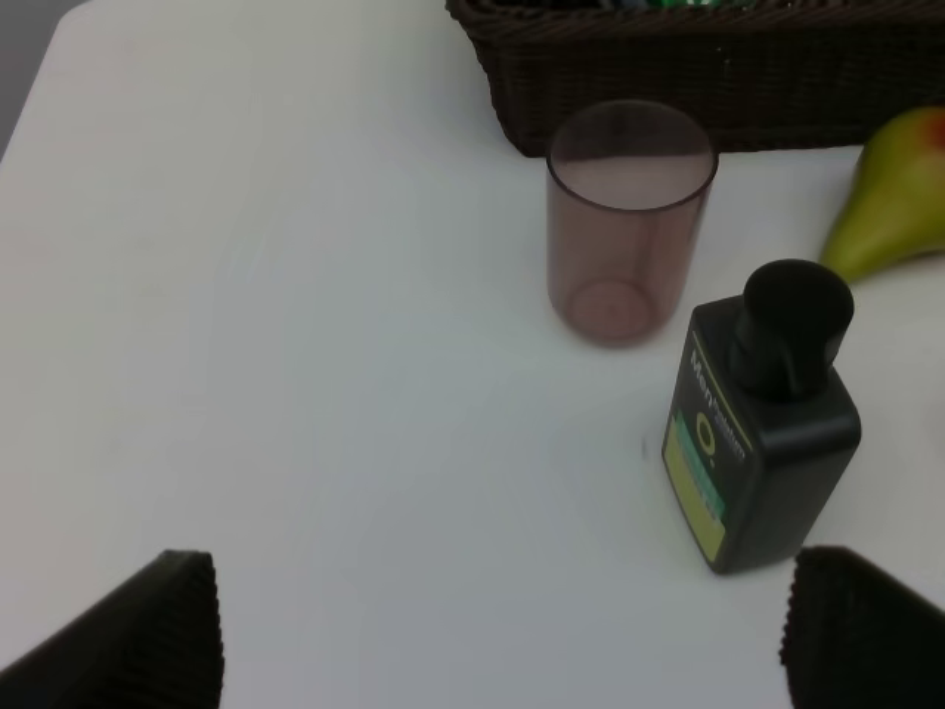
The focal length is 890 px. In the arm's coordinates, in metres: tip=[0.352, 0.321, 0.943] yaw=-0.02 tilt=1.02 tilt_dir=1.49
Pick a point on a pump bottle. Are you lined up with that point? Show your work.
Pump bottle: pixel (761, 435)
Spot straight below the gripper: below the picture
Error right in the picture ≈ 0.092 m
Error up in the picture ≈ 0.089 m
Picture right, in the arm's axes = (cos(yaw), sin(yaw)) = (cos(-0.02), sin(-0.02)) = (1.000, -0.020)
Picture up, in the arm's axes = (-sin(yaw), cos(yaw)) = (0.020, 1.000)
Move = error right * picture right + error up * picture up = 0.092 * (1.000, -0.020) + 0.089 * (0.020, 1.000) = (0.094, 0.087) m
Target = tip + move = (0.352, 0.321) + (0.094, 0.087) = (0.446, 0.408) m
Distance to move = sqrt(0.094^2 + 0.087^2) = 0.128 m
Lined up (within 0.02 m)? 0.128 >= 0.02, so no
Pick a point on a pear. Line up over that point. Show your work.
Pear: pixel (894, 194)
Spot straight below the gripper: below the picture
Error right in the picture ≈ 0.197 m
Error up in the picture ≈ 0.241 m
Picture right, in the arm's axes = (cos(yaw), sin(yaw)) = (cos(-0.02), sin(-0.02)) = (1.000, -0.020)
Picture up, in the arm's axes = (-sin(yaw), cos(yaw)) = (0.020, 1.000)
Move = error right * picture right + error up * picture up = 0.197 * (1.000, -0.020) + 0.241 * (0.020, 1.000) = (0.202, 0.237) m
Target = tip + move = (0.352, 0.321) + (0.202, 0.237) = (0.554, 0.558) m
Distance to move = sqrt(0.202^2 + 0.237^2) = 0.311 m
Lined up before moving (within 0.02 m)? 0.311 >= 0.02, so no
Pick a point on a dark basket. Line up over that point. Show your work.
Dark basket: pixel (709, 89)
Spot straight below the gripper: below the picture
Error right in the picture ≈ 0.126 m
Error up in the picture ≈ 0.311 m
Picture right, in the arm's axes = (cos(yaw), sin(yaw)) = (cos(-0.02), sin(-0.02)) = (1.000, -0.020)
Picture up, in the arm's axes = (-sin(yaw), cos(yaw)) = (0.020, 1.000)
Move = error right * picture right + error up * picture up = 0.126 * (1.000, -0.020) + 0.311 * (0.020, 1.000) = (0.132, 0.308) m
Target = tip + move = (0.352, 0.321) + (0.132, 0.308) = (0.484, 0.629) m
Distance to move = sqrt(0.132^2 + 0.308^2) = 0.335 m
Lined up before moving (within 0.02 m)? 0.335 >= 0.02, so no
